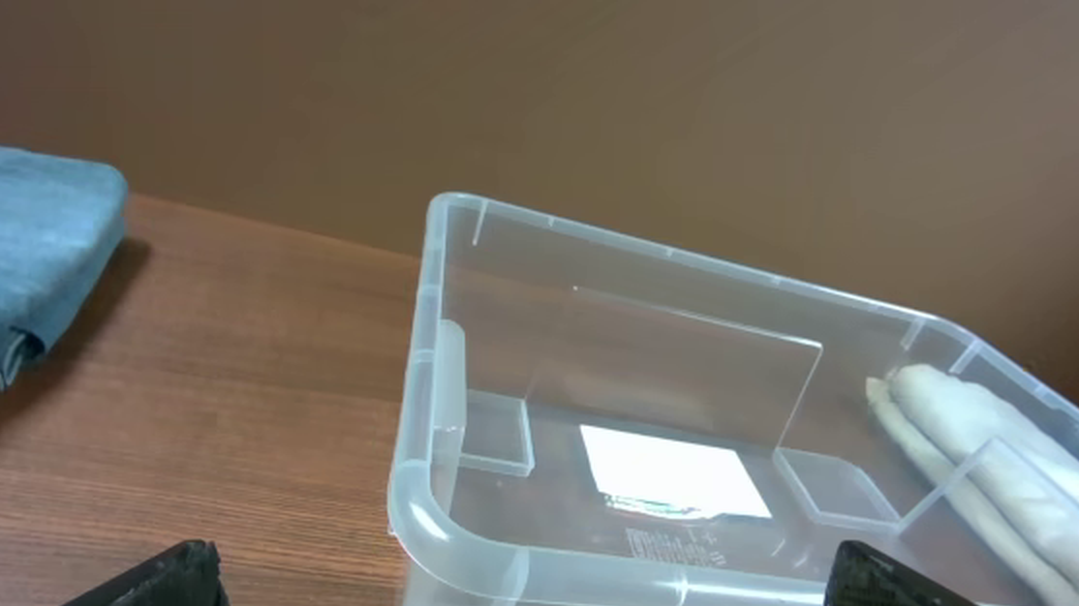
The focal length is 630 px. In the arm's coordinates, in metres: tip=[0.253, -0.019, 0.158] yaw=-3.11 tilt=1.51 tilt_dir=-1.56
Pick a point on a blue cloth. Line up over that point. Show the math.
Blue cloth: at (12, 210)
Where the gripper would land: below the picture
Gap right in the picture ≈ -0.292 m
Gap up in the picture ≈ 0.307 m
Picture right, in the arm's axes = (cos(yaw), sin(yaw)) = (cos(-3.11), sin(-3.11)) = (-1.000, -0.032)
Picture up, in the arm's axes = (-sin(yaw), cos(yaw)) = (0.032, -1.000)
Move = gap right * picture right + gap up * picture up = -0.292 * (-1.000, -0.032) + 0.307 * (0.032, -1.000) = (0.302, -0.298) m
New position = tip + move = (0.253, -0.019) + (0.302, -0.298) = (0.555, -0.317) m
Distance to move = sqrt(0.302^2 + (-0.298)^2) = 0.424 m
Lined up already (within 0.02 m)? 0.424 >= 0.02, so no
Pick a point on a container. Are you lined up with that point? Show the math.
Container: at (688, 417)
Where the gripper would land: below the picture
Gap right in the picture ≈ 0.168 m
Gap up in the picture ≈ 0.312 m
Picture right, in the arm's axes = (cos(yaw), sin(yaw)) = (cos(-3.11), sin(-3.11)) = (-1.000, -0.032)
Picture up, in the arm's axes = (-sin(yaw), cos(yaw)) = (0.032, -1.000)
Move = gap right * picture right + gap up * picture up = 0.168 * (-1.000, -0.032) + 0.312 * (0.032, -1.000) = (-0.158, -0.317) m
New position = tip + move = (0.253, -0.019) + (-0.158, -0.317) = (0.095, -0.336) m
Distance to move = sqrt((-0.158)^2 + (-0.317)^2) = 0.354 m
Lined up (within 0.02 m)? 0.354 >= 0.02, so no
